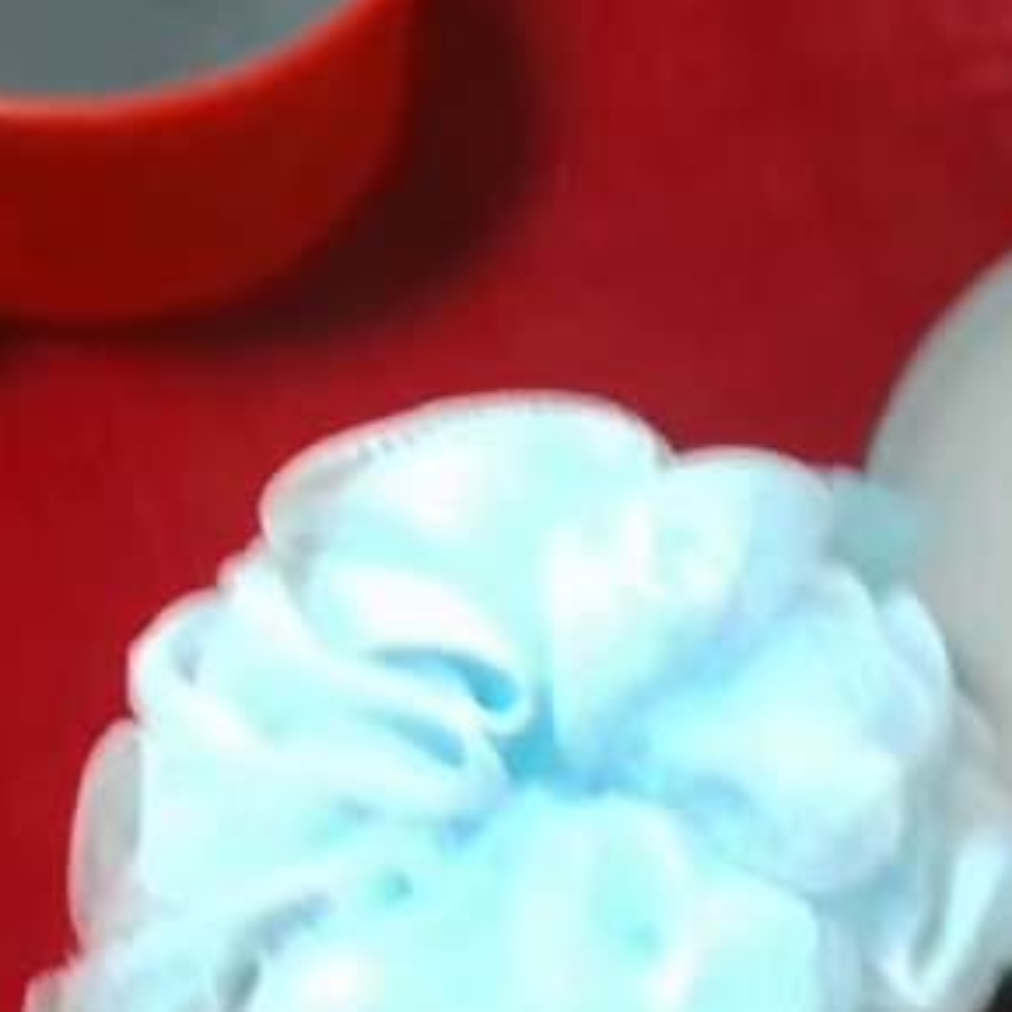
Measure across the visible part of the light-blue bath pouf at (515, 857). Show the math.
True span ~ 13.4 cm
Endpoints: (108, 741), (993, 994)
Span in pixels = sqrt((993 - 108)**2 + (994 - 741)**2) = 920 px
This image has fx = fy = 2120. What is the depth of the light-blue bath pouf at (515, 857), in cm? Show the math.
Depth = focal length * true span / span in pixels = 2120 * 13.4 / 920 = 30.9 cm
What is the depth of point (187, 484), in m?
0.43
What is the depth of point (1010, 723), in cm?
39.3
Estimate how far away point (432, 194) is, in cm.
46.4
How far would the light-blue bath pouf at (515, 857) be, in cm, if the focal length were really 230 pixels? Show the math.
Depth = focal length * true span / span in pixels = 230 * 13.4 / 920 = 3.4 cm
